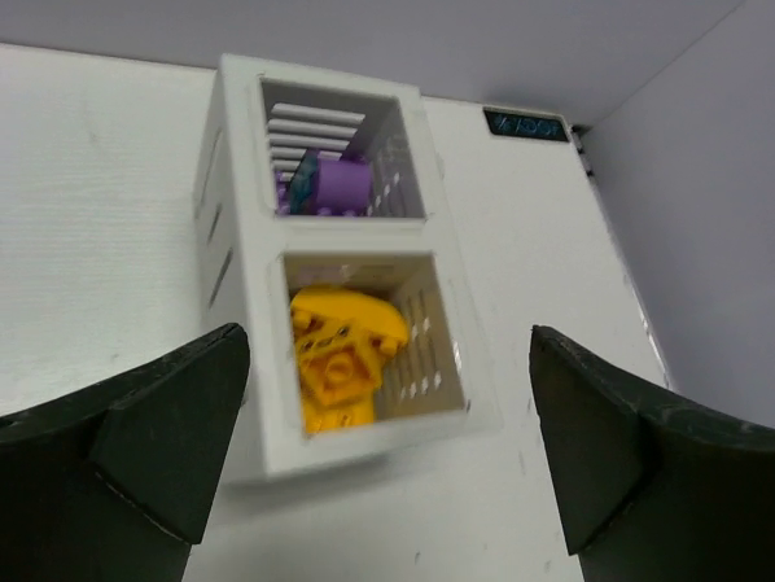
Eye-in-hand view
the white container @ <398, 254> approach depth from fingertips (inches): 3.0
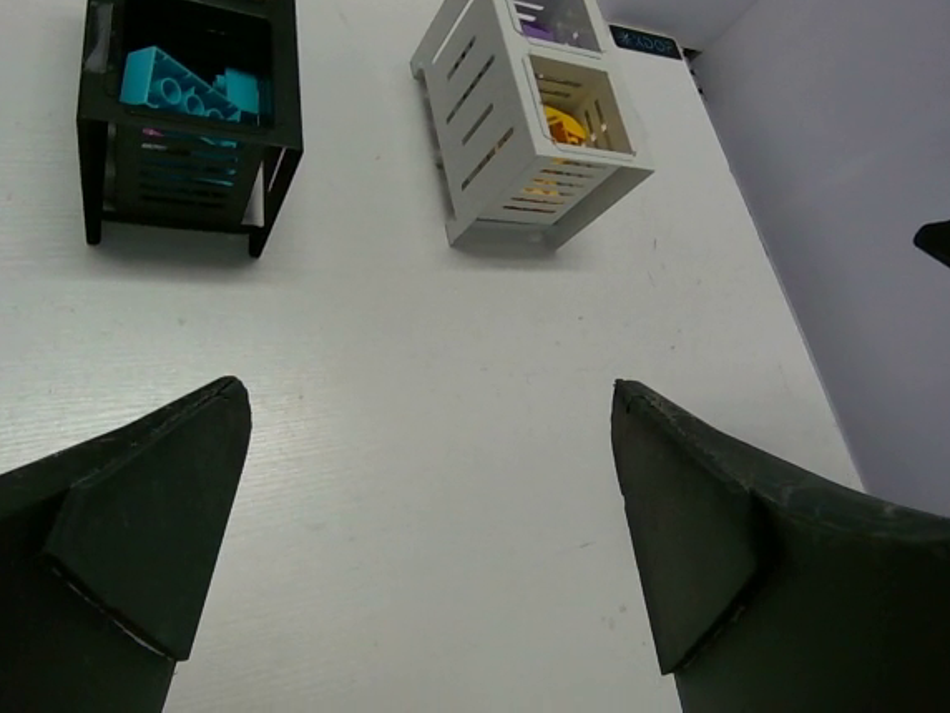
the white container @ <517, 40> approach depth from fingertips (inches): 14.3
